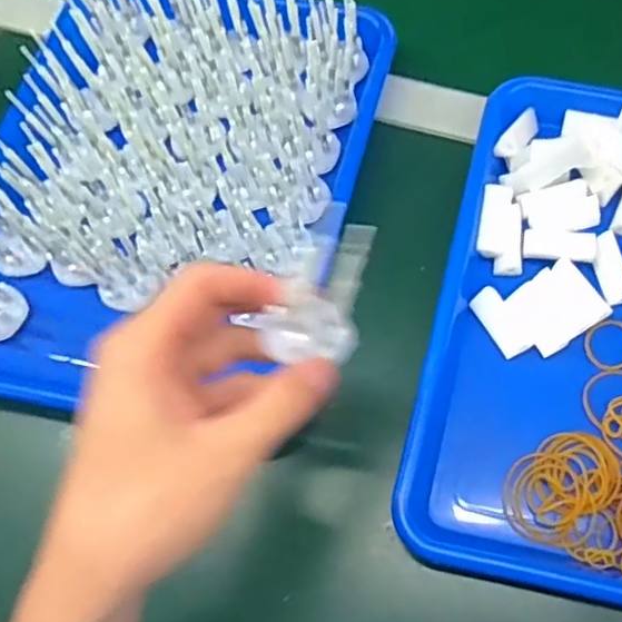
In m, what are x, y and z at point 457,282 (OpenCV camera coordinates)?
(0.095, -0.018, 0.425)

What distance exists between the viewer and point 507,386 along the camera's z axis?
405 millimetres

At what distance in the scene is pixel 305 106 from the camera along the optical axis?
49.5 centimetres

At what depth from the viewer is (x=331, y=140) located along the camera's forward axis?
19.23 inches

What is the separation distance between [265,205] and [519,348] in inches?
7.56

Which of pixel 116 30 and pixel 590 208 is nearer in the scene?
pixel 590 208

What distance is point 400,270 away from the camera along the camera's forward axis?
46.1 centimetres

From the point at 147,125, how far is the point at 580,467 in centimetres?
36.9

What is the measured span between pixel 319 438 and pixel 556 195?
0.224 metres

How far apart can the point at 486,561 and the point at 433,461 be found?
0.063 m

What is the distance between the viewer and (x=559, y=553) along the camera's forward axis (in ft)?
1.160

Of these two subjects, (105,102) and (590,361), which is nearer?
(590,361)

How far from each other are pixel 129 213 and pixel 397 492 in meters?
0.258

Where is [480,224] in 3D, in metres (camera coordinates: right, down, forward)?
(0.112, -0.056, 0.437)

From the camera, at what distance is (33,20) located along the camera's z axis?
0.625 meters

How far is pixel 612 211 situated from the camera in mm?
434

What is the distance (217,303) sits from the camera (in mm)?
300

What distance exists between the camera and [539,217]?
442 millimetres

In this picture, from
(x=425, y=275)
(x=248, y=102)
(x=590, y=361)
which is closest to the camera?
(x=590, y=361)

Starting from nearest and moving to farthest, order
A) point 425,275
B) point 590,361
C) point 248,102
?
point 590,361 < point 425,275 < point 248,102

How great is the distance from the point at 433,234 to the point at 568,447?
0.170 meters

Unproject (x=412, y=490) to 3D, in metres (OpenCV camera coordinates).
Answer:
(0.058, 0.100, 0.370)
